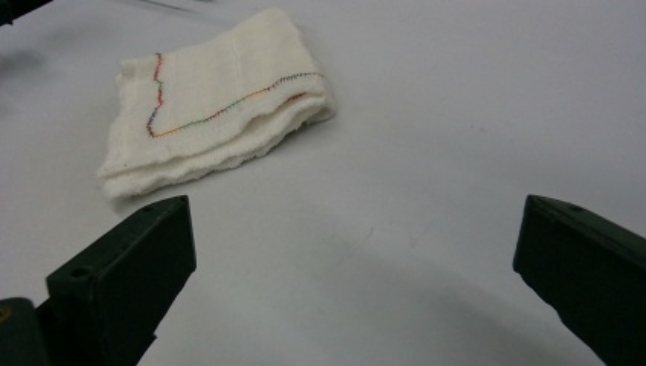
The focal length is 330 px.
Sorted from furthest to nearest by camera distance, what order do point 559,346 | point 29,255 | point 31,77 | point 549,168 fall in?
point 31,77 > point 29,255 > point 549,168 > point 559,346

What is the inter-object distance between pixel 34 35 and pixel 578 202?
581mm

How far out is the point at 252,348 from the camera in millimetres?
128

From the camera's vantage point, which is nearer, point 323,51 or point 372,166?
point 372,166

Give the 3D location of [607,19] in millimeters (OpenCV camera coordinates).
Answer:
(174, -100, 201)

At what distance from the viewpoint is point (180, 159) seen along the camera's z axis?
190 mm

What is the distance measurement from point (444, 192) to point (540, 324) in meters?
0.062

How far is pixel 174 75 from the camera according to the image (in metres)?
0.239

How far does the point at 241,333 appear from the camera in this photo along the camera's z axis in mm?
132

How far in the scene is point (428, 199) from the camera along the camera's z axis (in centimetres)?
15.2

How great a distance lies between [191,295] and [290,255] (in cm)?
4.7

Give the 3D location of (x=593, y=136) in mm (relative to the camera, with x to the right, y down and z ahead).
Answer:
(127, -22, 154)

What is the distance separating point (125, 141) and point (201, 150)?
0.183ft

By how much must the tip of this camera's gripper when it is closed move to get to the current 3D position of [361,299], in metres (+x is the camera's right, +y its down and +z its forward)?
(0.007, 0.040, 0.018)

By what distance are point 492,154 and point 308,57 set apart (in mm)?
123

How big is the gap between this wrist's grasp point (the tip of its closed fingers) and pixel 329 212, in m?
0.047

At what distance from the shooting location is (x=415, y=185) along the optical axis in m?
0.158

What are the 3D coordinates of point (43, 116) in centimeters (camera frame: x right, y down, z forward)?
(-23.8, -5.6, 28.0)

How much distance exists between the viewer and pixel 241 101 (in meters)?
0.201

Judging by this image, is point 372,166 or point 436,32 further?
point 436,32

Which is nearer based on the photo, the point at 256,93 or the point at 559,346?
the point at 559,346

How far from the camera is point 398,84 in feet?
0.674

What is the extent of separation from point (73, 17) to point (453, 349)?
1.837 feet

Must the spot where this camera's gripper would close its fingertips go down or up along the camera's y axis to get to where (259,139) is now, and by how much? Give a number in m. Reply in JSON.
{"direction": "up", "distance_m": 0.031}

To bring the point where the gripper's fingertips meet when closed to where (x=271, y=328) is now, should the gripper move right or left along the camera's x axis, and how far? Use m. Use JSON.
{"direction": "left", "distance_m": 0.029}

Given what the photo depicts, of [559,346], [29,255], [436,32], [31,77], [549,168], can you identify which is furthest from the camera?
[31,77]

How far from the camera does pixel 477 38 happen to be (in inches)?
8.56
